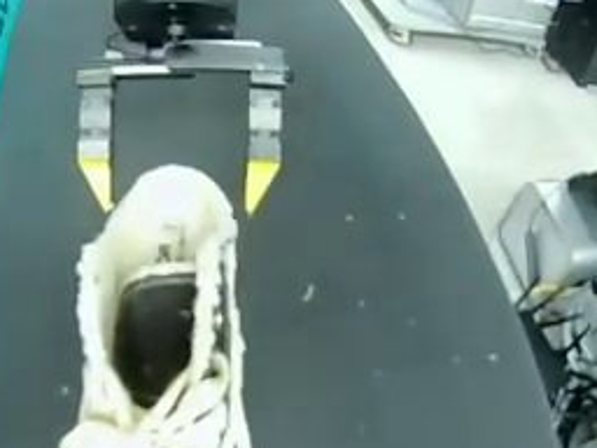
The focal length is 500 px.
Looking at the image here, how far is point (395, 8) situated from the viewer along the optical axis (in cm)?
190.7

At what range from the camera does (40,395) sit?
0.273 meters

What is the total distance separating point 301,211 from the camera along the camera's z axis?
14.72 inches

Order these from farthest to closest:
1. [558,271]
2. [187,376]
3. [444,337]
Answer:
[558,271] → [444,337] → [187,376]

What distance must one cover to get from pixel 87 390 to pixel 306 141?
0.927 ft

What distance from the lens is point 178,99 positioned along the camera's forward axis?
446mm

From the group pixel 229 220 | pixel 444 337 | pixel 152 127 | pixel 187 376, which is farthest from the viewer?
pixel 152 127

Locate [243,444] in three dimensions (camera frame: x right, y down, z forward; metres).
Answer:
(-0.024, 0.106, 0.222)

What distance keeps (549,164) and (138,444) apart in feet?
5.560

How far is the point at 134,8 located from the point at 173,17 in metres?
0.024

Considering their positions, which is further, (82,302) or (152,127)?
(152,127)

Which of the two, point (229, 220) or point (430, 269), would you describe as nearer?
point (229, 220)

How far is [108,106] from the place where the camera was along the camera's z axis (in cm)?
29.8

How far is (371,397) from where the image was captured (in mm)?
294

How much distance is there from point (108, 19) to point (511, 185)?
128.9 centimetres

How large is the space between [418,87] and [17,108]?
1.511 meters

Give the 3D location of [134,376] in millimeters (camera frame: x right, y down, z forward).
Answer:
(-77, 72, 216)

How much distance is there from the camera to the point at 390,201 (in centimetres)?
38.8

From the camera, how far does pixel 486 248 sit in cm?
37.2

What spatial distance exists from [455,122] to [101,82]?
150.2 cm

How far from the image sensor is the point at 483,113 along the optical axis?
5.458 feet

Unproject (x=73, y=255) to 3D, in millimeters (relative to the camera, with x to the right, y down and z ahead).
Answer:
(-164, 19, 338)

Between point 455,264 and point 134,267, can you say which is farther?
point 455,264
